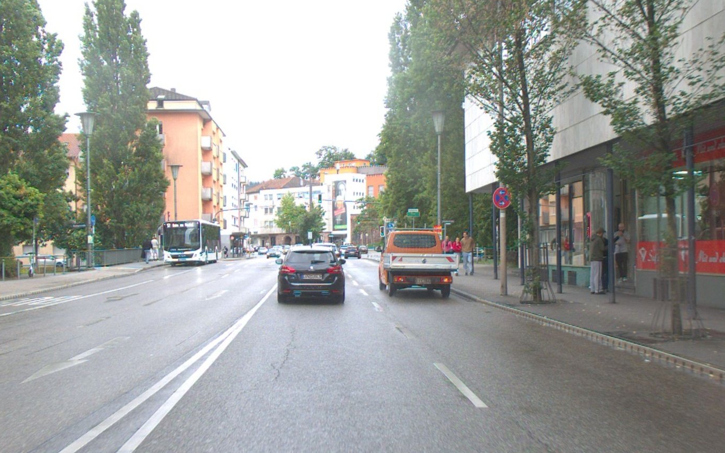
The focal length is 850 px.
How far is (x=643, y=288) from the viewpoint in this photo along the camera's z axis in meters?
22.6

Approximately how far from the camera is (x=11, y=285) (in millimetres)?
36806

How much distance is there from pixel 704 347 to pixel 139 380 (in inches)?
303

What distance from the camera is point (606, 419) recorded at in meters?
7.76

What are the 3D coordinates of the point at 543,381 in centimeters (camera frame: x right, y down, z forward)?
(210, 172, 990)

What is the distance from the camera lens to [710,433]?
7.16m

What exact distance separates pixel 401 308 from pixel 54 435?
48.5 ft

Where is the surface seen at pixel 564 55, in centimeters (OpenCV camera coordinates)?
(477, -386, 2025)

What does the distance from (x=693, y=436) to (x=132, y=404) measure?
17.0ft

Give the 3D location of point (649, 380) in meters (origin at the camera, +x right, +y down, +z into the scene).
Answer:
(3.35, 1.72, 9.95)

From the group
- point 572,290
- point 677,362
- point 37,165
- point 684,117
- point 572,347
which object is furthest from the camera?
point 37,165

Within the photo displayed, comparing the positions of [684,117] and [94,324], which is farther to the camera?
[94,324]

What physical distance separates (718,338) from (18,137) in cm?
5183

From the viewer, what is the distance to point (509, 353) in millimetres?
12543

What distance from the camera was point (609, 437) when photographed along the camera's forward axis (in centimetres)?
701

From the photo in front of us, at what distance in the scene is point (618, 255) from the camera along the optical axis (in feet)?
81.9

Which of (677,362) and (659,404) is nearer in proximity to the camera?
(659,404)

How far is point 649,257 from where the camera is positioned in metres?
22.2

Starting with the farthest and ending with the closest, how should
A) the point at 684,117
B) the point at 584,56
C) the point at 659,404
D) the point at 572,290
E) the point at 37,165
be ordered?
the point at 37,165, the point at 572,290, the point at 584,56, the point at 684,117, the point at 659,404

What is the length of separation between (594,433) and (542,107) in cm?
1620

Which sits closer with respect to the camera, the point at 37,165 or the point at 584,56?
the point at 584,56

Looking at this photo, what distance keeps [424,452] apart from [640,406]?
9.44ft

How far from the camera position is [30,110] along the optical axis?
52847mm
